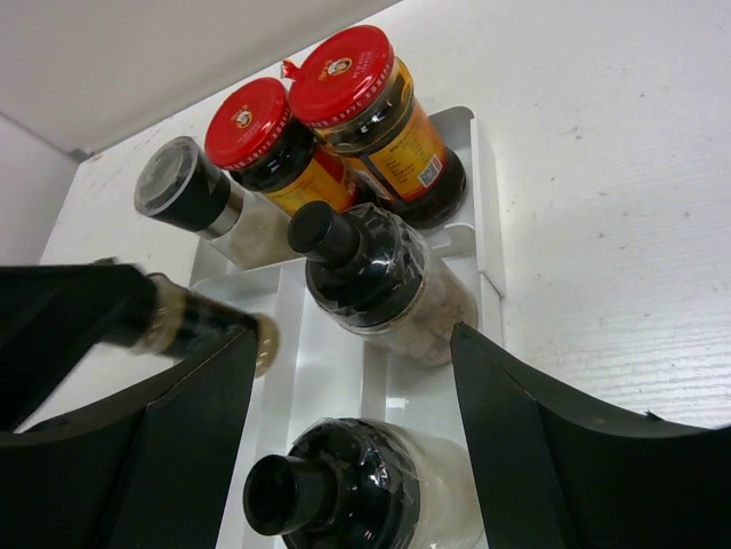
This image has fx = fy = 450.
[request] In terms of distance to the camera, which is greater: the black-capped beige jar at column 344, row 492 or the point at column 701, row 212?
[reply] point at column 701, row 212
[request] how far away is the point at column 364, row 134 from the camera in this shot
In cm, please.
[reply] 25.1
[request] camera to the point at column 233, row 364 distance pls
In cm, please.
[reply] 12.5
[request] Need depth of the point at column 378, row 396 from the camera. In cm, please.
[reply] 29.4
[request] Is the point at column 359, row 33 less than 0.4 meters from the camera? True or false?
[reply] true
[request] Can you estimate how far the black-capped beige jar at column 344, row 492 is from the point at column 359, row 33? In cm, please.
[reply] 23.0
